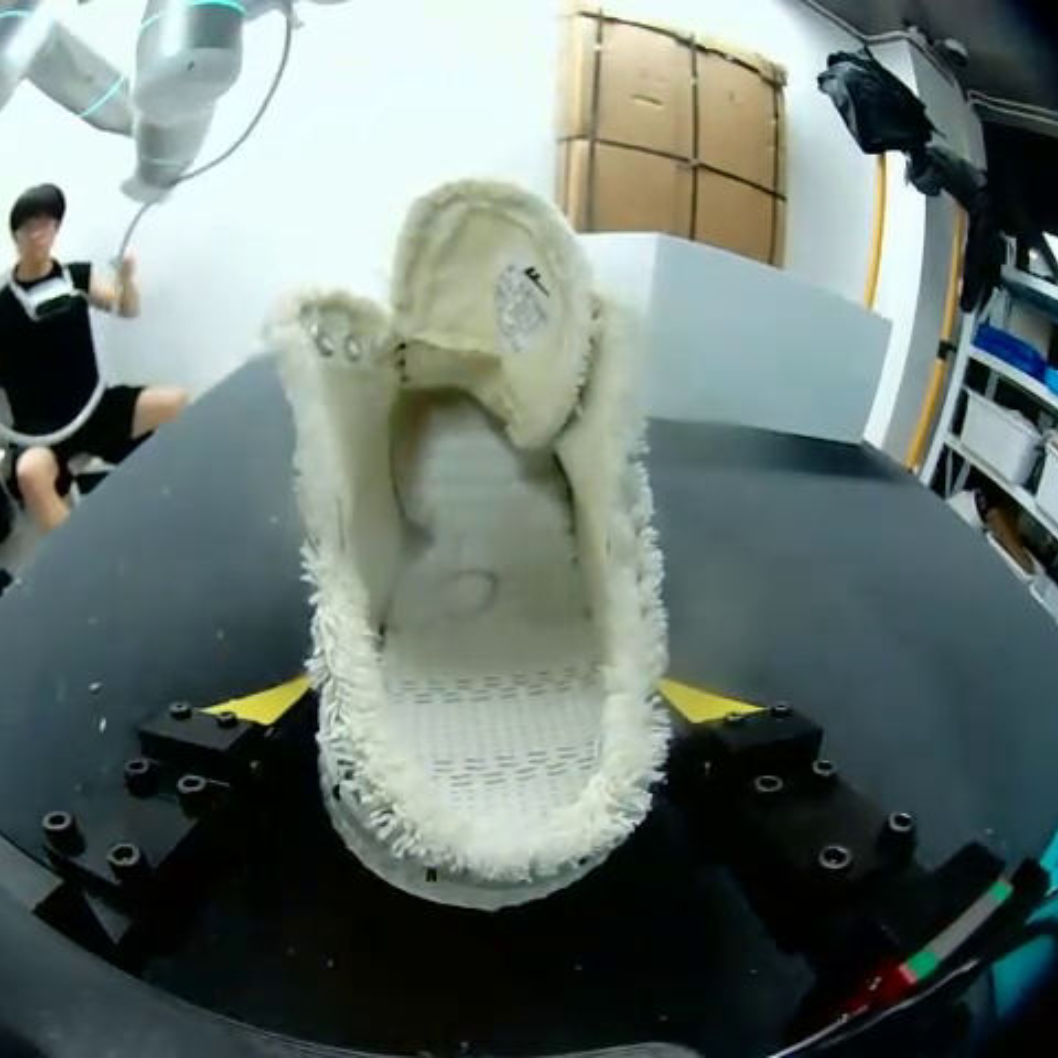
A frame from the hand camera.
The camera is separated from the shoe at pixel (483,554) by 138 millimetres.
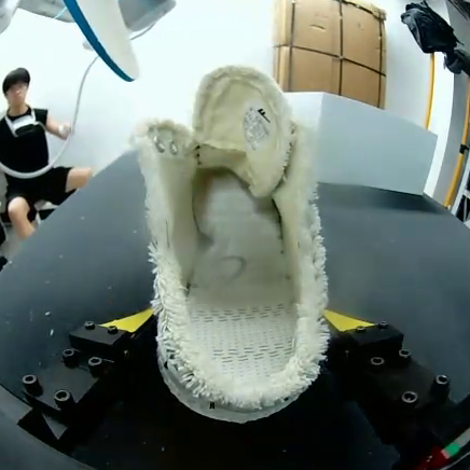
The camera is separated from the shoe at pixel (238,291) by 121 millimetres.
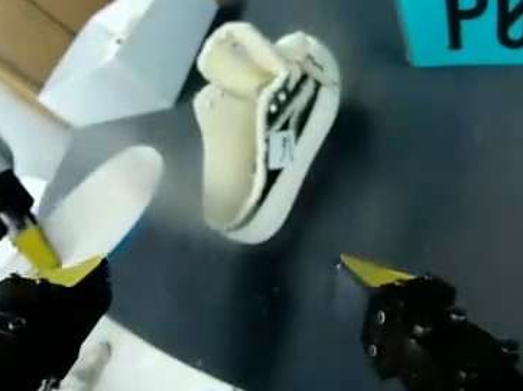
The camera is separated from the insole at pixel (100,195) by 262 millimetres.
